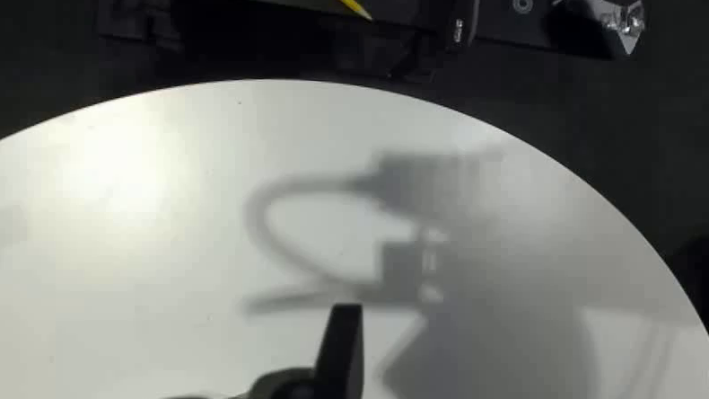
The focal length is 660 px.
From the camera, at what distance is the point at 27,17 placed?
1331mm

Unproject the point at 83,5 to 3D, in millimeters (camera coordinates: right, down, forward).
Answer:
(-515, -368, 1344)

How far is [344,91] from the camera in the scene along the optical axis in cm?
58.8

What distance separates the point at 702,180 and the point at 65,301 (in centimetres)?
135.5

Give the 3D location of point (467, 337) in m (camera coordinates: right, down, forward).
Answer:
(0.107, 0.131, 0.612)

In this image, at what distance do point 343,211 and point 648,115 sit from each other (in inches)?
42.26

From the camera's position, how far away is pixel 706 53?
142.5 cm

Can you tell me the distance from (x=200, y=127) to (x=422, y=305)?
25.0cm

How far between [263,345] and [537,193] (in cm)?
28.8

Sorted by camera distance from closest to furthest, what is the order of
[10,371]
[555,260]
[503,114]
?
[10,371]
[555,260]
[503,114]

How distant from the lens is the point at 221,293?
580 mm

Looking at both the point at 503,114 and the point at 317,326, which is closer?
the point at 317,326

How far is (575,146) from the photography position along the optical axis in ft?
4.590

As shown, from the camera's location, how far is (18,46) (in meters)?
1.331

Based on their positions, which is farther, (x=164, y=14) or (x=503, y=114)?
(x=503, y=114)

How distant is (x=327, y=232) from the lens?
1.936 ft

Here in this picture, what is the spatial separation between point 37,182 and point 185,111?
0.422 feet

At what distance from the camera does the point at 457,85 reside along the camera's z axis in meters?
1.364

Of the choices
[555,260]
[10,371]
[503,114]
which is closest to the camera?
[10,371]

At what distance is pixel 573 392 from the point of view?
0.630 metres

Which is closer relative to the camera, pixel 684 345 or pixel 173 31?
pixel 173 31

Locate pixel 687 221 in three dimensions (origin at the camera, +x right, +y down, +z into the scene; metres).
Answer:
(0.759, 0.049, 1.436)

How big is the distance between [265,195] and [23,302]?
21.0 cm
